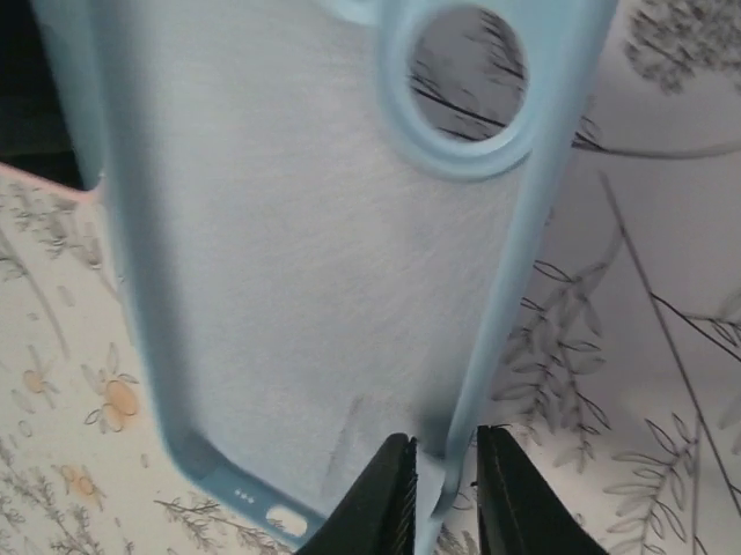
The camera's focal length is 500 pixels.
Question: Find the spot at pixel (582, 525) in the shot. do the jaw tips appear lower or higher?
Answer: Higher.

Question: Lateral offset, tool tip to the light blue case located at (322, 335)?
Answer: Left: 31 millimetres.

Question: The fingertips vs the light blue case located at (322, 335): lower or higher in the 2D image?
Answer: Lower.

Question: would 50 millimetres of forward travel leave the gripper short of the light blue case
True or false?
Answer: False.

